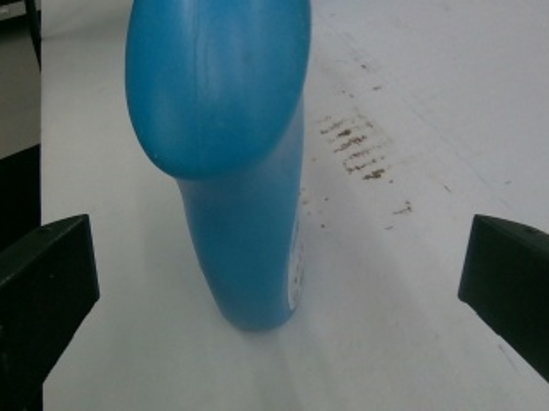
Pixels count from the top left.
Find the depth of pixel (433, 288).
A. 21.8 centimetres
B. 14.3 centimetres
A.
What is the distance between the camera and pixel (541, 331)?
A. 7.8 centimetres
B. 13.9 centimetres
A.
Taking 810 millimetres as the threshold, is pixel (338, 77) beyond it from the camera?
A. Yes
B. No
B.
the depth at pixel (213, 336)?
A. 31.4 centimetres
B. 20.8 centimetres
B.
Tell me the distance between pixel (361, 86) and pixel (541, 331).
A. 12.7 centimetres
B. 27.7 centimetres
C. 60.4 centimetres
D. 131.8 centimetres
B.
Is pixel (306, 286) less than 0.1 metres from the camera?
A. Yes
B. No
B.
